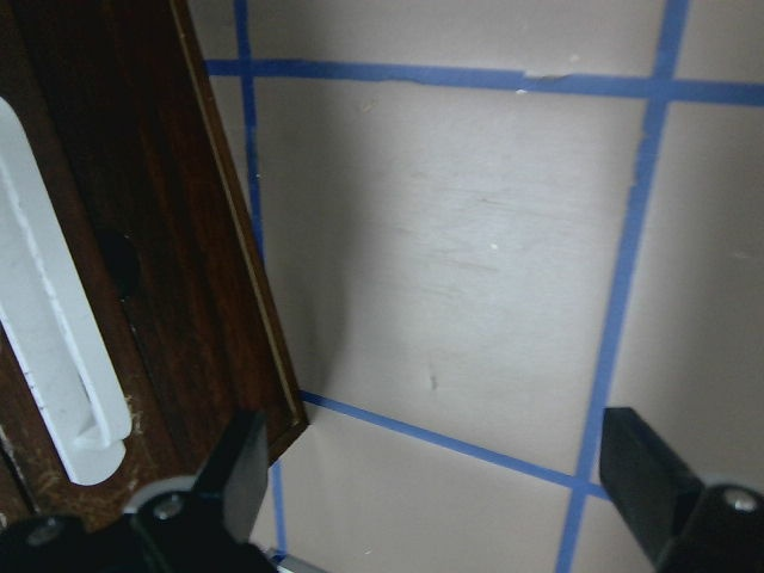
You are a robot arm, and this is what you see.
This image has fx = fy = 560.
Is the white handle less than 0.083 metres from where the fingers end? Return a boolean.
false

